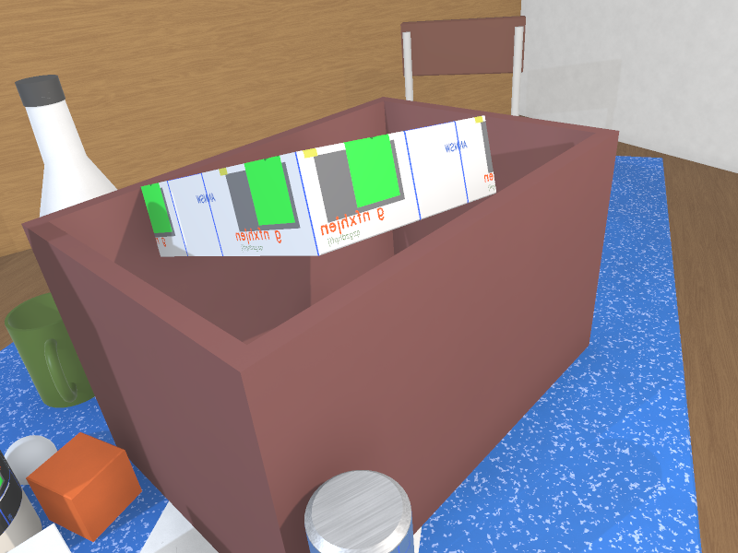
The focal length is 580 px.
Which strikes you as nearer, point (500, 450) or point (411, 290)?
point (411, 290)

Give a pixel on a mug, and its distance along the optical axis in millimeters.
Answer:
[51,348], 517 millimeters

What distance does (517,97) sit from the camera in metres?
2.029

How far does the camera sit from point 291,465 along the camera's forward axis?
0.291m

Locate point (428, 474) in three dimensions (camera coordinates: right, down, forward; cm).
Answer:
(4.2, 13.9, 40.6)

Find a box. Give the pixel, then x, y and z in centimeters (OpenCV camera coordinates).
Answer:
(323, 194), at (-2.5, -4.5, 31.3)

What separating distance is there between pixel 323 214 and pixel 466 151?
0.135 metres

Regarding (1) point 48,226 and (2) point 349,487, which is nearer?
(2) point 349,487

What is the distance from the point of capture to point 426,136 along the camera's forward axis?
37.0 cm

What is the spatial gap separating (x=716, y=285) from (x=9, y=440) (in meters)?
2.096

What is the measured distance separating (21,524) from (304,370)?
295 millimetres

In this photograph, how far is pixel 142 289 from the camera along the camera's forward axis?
1.026 ft

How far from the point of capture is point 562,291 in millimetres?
488

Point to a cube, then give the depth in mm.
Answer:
[85, 485], 420 mm

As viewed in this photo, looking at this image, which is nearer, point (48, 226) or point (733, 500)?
point (48, 226)

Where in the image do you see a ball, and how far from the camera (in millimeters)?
[29,455], 469 millimeters

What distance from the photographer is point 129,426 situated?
0.444 metres

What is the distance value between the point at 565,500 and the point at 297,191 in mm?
308

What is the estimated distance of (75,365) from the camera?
55.5 cm

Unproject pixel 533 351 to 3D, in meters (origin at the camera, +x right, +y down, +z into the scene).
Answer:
(0.137, 0.062, 0.481)

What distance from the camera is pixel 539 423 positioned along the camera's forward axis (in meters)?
0.501
